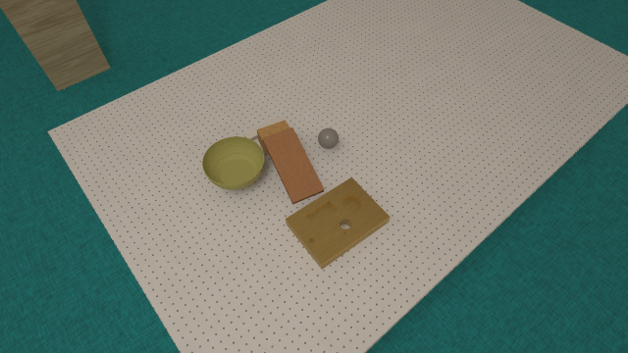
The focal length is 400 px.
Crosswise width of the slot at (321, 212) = 31 millimetres
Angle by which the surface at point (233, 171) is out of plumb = 90 deg
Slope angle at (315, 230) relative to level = 0 deg
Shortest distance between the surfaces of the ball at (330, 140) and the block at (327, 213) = 109 millimetres
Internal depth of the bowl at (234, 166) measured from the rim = 55 millimetres
